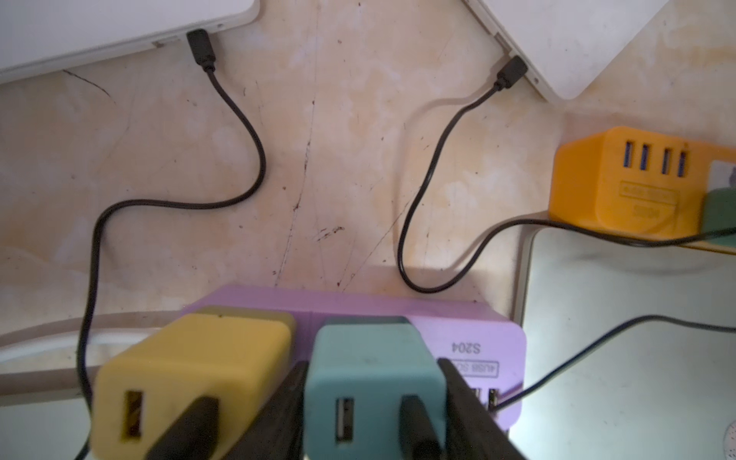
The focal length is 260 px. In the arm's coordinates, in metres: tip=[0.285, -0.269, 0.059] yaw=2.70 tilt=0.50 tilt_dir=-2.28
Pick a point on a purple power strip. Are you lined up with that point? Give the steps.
Purple power strip: pixel (458, 339)
Where the gripper would land: (370, 373)
Error right in the image ≈ 0.044 m
Error up in the image ≈ 0.001 m
Image right, in the arm's axes = (cos(yaw), sin(yaw)) = (cos(2.70), sin(2.70)) = (-0.904, 0.427)
Image up, in the arm's axes = (-sin(yaw), cos(yaw)) = (-0.427, -0.904)
Move = error right × image right + error up × image up = 0.044 × (-0.904, 0.427) + 0.001 × (-0.427, -0.904) = (-0.040, 0.018) m
New position = tip + move = (0.285, -0.269) + (-0.040, 0.018) = (0.245, -0.251) m
Distance to move = √((-0.040)² + 0.018²) = 0.044 m
Lined up (within 0.02 m)? 0.044 ≥ 0.02, so no
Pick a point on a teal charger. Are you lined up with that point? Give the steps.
Teal charger: pixel (370, 347)
Where the gripper would land: (370, 373)
Error right in the image ≈ -0.002 m
Error up in the image ≈ 0.013 m
Image right, in the arm's axes = (cos(yaw), sin(yaw)) = (cos(2.70), sin(2.70)) = (-0.904, 0.427)
Image up, in the arm's axes = (-sin(yaw), cos(yaw)) = (-0.427, -0.904)
Move = error right × image right + error up × image up = -0.002 × (-0.904, 0.427) + 0.013 × (-0.427, -0.904) = (-0.004, -0.013) m
New position = tip + move = (0.285, -0.269) + (-0.004, -0.013) = (0.281, -0.282) m
Distance to move = √((-0.004)² + (-0.013)²) = 0.014 m
Lined up (within 0.02 m)? 0.014 < 0.02, so yes
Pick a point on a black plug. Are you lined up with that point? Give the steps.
Black plug: pixel (201, 47)
Where the gripper would land: (370, 373)
Error right in the image ≈ -0.076 m
Error up in the image ≈ 0.133 m
Image right, in the arm's axes = (cos(yaw), sin(yaw)) = (cos(2.70), sin(2.70)) = (-0.904, 0.427)
Image up, in the arm's axes = (-sin(yaw), cos(yaw)) = (-0.427, -0.904)
Move = error right × image right + error up × image up = -0.076 × (-0.904, 0.427) + 0.133 × (-0.427, -0.904) = (0.012, -0.153) m
New position = tip + move = (0.285, -0.269) + (0.012, -0.153) = (0.297, -0.422) m
Distance to move = √(0.012² + (-0.153)²) = 0.153 m
Lined up (within 0.02 m)? 0.153 ≥ 0.02, so no
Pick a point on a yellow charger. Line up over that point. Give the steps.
Yellow charger: pixel (191, 358)
Where the gripper would land: (370, 373)
Error right in the image ≈ -0.052 m
Error up in the image ≈ 0.016 m
Image right, in the arm's axes = (cos(yaw), sin(yaw)) = (cos(2.70), sin(2.70)) = (-0.904, 0.427)
Image up, in the arm's axes = (-sin(yaw), cos(yaw)) = (-0.427, -0.904)
Move = error right × image right + error up × image up = -0.052 × (-0.904, 0.427) + 0.016 × (-0.427, -0.904) = (0.040, -0.037) m
New position = tip + move = (0.285, -0.269) + (0.040, -0.037) = (0.325, -0.306) m
Distance to move = √(0.040² + (-0.037)²) = 0.054 m
Lined up already (within 0.02 m)? 0.054 ≥ 0.02, so no
